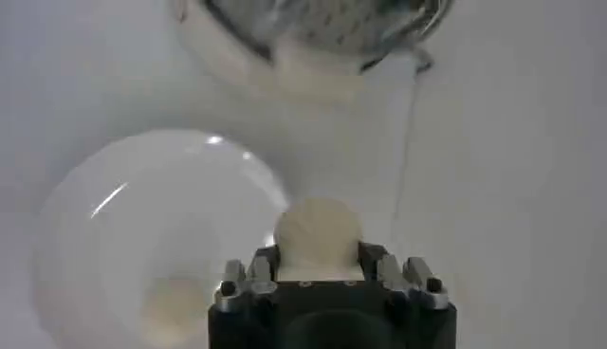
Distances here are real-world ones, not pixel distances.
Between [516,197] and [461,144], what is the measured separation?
11.6 centimetres

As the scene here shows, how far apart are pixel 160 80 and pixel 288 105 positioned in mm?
177

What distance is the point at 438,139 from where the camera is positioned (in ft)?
1.63

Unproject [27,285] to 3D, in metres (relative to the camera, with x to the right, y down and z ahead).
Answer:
(-0.306, 0.117, 0.335)

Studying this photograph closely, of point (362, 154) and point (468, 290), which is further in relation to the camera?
point (362, 154)

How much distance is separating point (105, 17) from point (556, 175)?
0.55m

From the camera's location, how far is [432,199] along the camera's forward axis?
48.5 centimetres

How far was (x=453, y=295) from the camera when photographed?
41.9cm

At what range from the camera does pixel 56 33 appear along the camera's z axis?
347 mm

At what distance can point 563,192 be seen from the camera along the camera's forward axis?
12.84 inches

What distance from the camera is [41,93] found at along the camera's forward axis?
0.34 metres

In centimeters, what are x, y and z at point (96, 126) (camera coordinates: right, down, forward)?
(-24.8, -6.2, 36.3)

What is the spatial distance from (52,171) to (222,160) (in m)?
0.19

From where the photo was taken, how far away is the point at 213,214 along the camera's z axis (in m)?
0.42

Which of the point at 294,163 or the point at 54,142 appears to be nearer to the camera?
the point at 54,142

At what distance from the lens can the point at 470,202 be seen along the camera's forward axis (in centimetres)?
42.4

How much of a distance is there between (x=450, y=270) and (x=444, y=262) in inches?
0.61

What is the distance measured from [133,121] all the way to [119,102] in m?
0.03

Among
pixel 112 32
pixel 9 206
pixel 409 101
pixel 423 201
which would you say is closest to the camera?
pixel 9 206

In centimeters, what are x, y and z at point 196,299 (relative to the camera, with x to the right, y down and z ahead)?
(-14.3, 15.7, 40.4)

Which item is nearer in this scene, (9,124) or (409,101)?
(9,124)

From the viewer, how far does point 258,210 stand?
435mm

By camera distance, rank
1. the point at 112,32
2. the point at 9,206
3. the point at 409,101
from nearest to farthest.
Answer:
the point at 9,206, the point at 112,32, the point at 409,101
